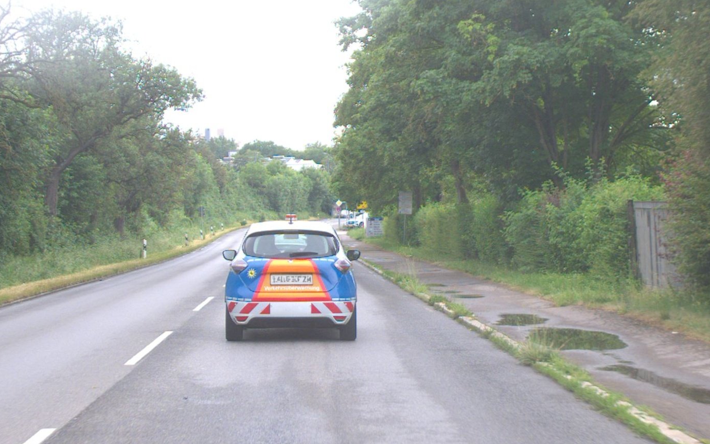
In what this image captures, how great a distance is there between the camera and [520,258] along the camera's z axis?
171ft

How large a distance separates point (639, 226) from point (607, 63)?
11319 mm

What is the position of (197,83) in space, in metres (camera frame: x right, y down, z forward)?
(-6.42, -5.60, 71.86)

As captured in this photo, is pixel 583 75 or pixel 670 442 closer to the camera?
pixel 670 442

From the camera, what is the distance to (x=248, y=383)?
17.7m

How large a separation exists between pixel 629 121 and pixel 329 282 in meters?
31.1

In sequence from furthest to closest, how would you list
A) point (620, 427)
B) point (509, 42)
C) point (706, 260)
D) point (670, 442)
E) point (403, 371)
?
1. point (509, 42)
2. point (706, 260)
3. point (403, 371)
4. point (620, 427)
5. point (670, 442)

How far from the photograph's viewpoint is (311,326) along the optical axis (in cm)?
2158

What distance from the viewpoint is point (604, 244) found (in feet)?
121

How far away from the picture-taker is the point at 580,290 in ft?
114

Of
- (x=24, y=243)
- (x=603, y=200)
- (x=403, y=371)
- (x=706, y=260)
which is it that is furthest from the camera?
(x=24, y=243)

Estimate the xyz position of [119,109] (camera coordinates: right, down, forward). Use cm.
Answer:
(-932, -439, 6969)

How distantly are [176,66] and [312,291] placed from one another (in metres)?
51.4

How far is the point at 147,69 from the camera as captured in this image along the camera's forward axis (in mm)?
71126

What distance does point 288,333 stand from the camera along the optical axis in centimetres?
2165

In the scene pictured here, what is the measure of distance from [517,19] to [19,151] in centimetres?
1421

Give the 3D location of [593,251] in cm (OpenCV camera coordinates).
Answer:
(525, 65, 3885)

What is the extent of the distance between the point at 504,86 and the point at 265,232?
24.5 metres

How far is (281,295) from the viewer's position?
71.0 feet

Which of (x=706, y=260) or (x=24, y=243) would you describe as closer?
(x=706, y=260)

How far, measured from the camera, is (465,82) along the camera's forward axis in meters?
46.8

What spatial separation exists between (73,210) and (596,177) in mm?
30573

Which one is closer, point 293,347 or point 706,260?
point 293,347
